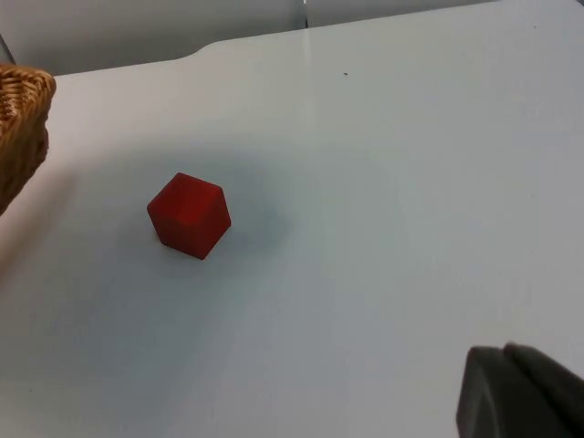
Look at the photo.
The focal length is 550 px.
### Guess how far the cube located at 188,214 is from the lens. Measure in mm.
472 millimetres

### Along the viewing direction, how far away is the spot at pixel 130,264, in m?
0.510 metres

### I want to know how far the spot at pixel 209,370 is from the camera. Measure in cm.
43.0 centimetres

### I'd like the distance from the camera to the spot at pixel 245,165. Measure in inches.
23.1 inches

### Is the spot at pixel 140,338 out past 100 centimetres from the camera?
no

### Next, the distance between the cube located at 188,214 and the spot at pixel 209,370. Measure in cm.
13.1 centimetres

